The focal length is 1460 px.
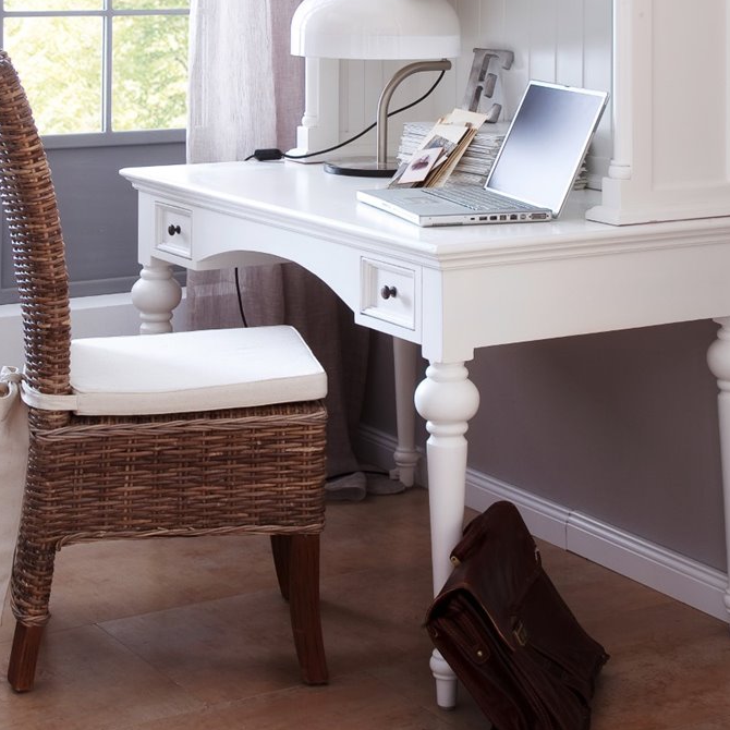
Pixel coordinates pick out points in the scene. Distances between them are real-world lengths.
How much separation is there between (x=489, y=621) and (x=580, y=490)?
0.88m

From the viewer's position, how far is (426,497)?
3.22 metres

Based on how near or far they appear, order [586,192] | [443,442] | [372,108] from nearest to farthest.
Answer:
[443,442] → [586,192] → [372,108]

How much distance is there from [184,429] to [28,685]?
480mm

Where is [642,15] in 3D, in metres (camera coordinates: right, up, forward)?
(0.41, 0.52, 2.18)

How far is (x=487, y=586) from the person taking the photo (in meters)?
2.07

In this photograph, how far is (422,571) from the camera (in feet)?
9.16

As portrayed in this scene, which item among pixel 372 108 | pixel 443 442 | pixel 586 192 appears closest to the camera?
pixel 443 442

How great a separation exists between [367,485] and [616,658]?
1001 millimetres

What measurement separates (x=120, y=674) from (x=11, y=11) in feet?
4.94

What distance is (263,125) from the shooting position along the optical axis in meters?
3.10

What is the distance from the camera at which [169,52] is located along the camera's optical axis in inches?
132

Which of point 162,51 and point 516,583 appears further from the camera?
point 162,51

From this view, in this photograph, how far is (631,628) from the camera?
8.26 feet

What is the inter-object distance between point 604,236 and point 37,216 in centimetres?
83

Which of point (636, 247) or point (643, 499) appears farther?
point (643, 499)

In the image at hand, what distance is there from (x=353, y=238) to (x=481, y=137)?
1.49 feet

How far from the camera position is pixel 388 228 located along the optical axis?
218 cm

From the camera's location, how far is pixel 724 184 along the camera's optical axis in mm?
2316

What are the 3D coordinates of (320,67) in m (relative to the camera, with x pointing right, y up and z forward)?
(-0.09, 0.61, 3.01)

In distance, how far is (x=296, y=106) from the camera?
3150mm

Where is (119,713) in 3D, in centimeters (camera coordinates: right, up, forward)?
(-37, -53, 222)

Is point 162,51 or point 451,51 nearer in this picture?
point 451,51
